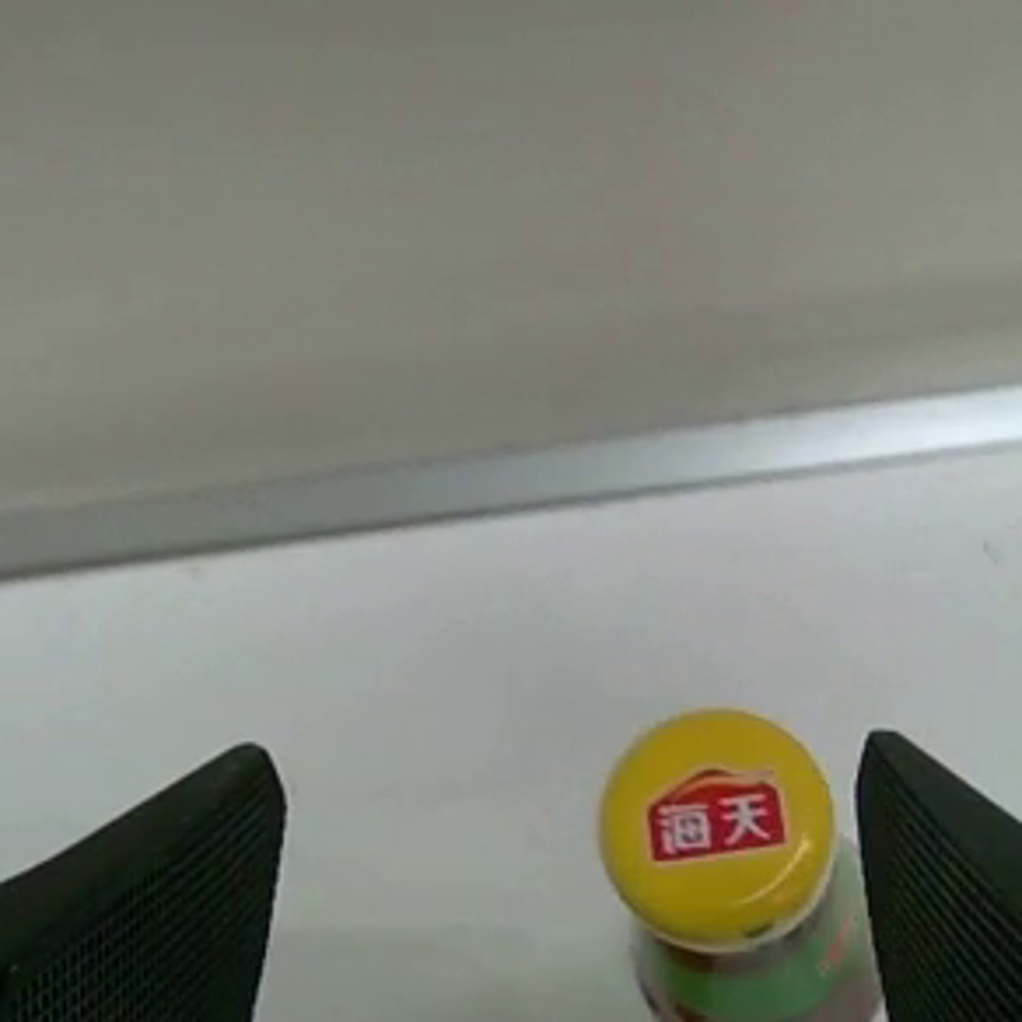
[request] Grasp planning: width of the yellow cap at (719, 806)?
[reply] 3 cm.
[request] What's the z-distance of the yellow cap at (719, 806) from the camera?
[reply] 19 cm.
